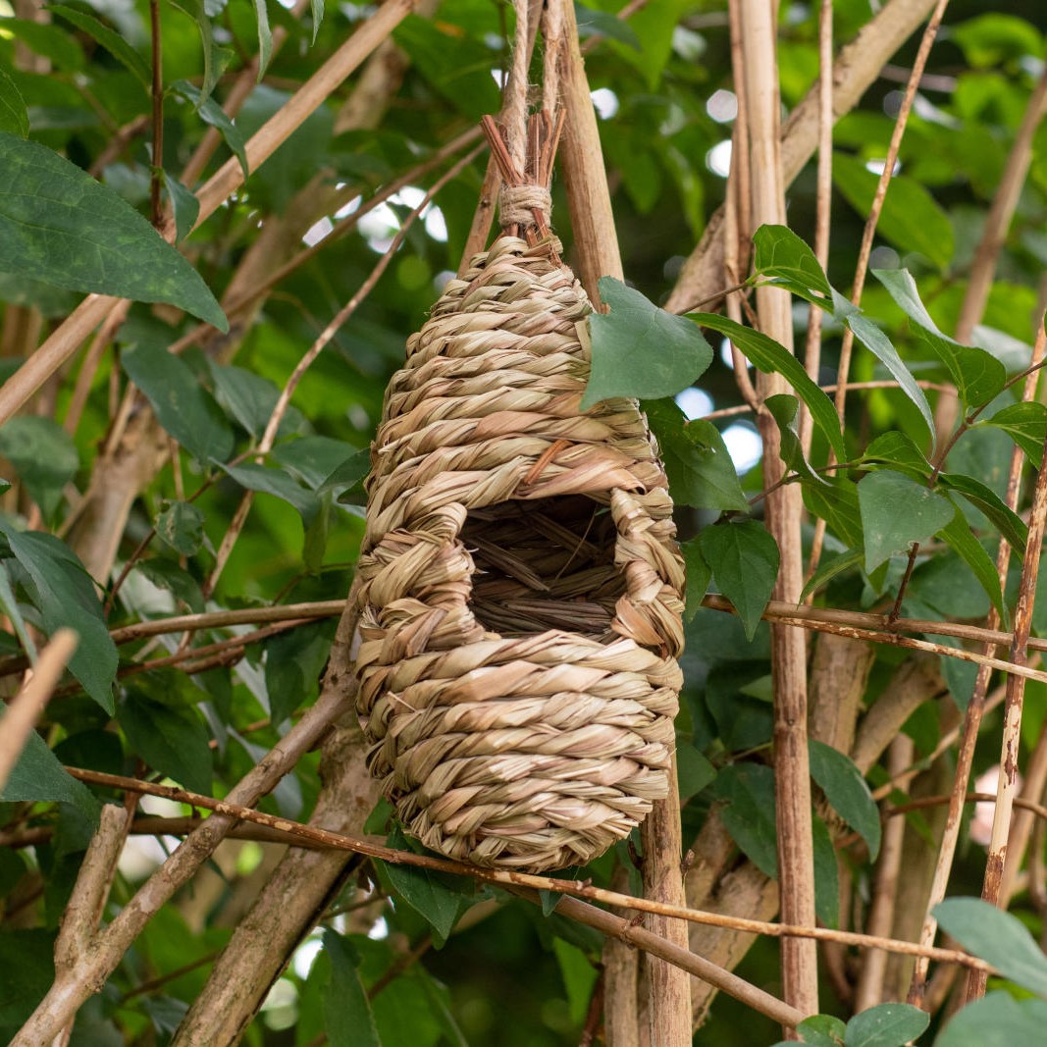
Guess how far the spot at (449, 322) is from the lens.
about 0.593 m
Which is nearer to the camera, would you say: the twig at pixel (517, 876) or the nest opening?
the twig
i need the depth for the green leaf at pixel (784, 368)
about 0.589 m
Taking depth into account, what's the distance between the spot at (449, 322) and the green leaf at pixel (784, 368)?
about 0.107 m
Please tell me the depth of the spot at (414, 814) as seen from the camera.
about 0.564 m
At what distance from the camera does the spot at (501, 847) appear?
about 0.543 m
